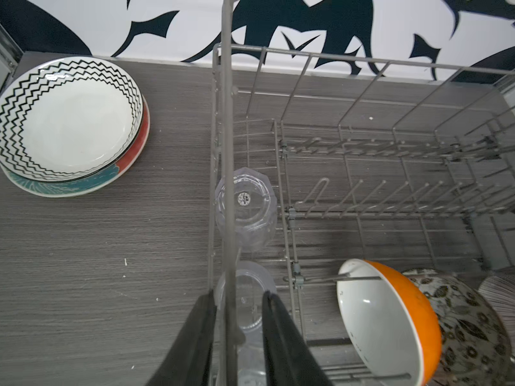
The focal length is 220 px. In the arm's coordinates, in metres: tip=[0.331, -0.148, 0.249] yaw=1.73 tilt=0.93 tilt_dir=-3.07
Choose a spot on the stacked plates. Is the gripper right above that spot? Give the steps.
Stacked plates: at (67, 117)
Going straight down, the gripper lands at: (215, 301)
Gap right in the picture ≈ -0.258 m
Gap up in the picture ≈ 0.257 m
Picture right, in the arm's axes = (cos(yaw), sin(yaw)) = (cos(1.73), sin(1.73)) = (-0.159, 0.987)
Picture up, in the arm's axes = (-sin(yaw), cos(yaw)) = (-0.987, -0.159)
Move = gap right × picture right + gap up × picture up = -0.258 × (-0.159, 0.987) + 0.257 × (-0.987, -0.159) = (-0.213, -0.296) m
Goal = tip + move = (0.331, -0.148) + (-0.213, -0.296) = (0.118, -0.444) m
Length of the move = √((-0.213)² + (-0.296)²) = 0.365 m
Lined up (within 0.02 m)? 0.365 ≥ 0.02, so no
